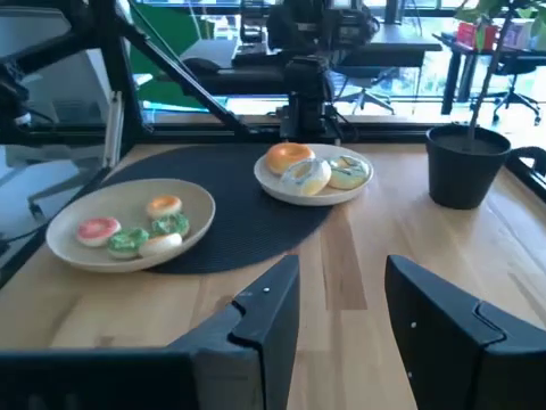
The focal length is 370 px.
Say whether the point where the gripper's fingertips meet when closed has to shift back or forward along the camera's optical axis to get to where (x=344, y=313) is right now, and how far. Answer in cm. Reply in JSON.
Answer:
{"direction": "forward", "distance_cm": 27.0}

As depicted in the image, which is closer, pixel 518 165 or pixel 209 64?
pixel 518 165

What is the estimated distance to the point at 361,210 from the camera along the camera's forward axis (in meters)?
0.544

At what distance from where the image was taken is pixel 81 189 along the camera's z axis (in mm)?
617

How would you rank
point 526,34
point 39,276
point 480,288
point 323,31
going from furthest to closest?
point 526,34 > point 323,31 > point 39,276 > point 480,288

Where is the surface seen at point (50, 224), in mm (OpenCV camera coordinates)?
(-267, 24, 477)

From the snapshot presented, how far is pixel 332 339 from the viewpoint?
0.351m

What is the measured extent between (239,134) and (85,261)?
0.410 m

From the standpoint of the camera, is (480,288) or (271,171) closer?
(480,288)

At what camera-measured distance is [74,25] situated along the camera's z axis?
0.767 m

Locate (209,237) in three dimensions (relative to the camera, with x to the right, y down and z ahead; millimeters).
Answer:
(-81, 43, 496)

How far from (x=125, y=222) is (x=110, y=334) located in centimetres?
18.4

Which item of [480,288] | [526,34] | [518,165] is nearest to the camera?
[480,288]

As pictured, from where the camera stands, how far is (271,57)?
3.556 ft

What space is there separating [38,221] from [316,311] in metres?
0.400

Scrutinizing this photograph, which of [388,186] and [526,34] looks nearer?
[388,186]

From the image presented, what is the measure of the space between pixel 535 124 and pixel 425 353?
396.9 cm

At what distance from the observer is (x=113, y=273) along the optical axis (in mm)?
446

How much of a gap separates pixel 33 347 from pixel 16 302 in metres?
0.076

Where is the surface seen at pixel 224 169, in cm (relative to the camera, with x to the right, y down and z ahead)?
(-8.2, -6.3, 66.5)

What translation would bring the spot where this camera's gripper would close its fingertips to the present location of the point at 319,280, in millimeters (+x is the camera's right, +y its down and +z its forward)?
(32, 68, 315)

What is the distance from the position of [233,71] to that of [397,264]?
40.12 inches

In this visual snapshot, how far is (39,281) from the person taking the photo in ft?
1.446

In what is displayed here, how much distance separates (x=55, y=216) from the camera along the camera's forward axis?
1.706 feet

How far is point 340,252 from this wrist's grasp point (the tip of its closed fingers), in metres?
0.364

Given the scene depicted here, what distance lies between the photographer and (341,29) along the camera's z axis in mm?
545

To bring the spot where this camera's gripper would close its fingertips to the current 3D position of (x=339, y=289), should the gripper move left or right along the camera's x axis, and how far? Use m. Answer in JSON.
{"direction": "right", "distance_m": 0.053}
